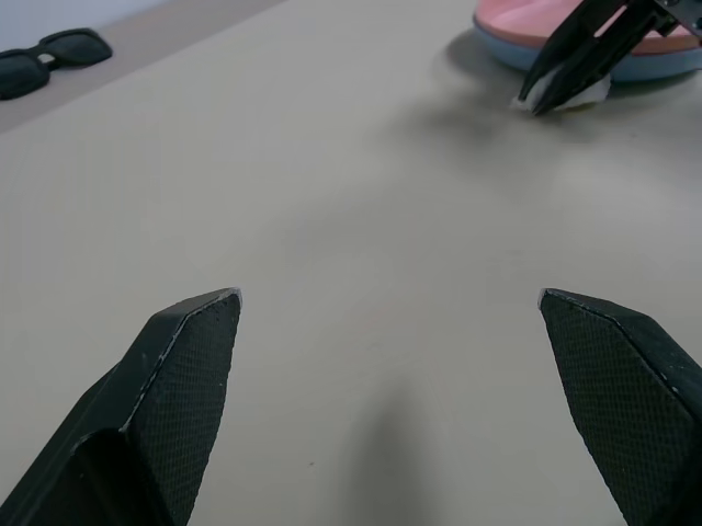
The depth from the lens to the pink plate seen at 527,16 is 371 millimeters.
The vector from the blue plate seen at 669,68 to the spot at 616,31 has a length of 60 millimeters.
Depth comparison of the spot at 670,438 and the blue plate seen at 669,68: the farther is the blue plate seen at 669,68.
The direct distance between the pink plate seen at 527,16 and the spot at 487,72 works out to 94 millimeters.
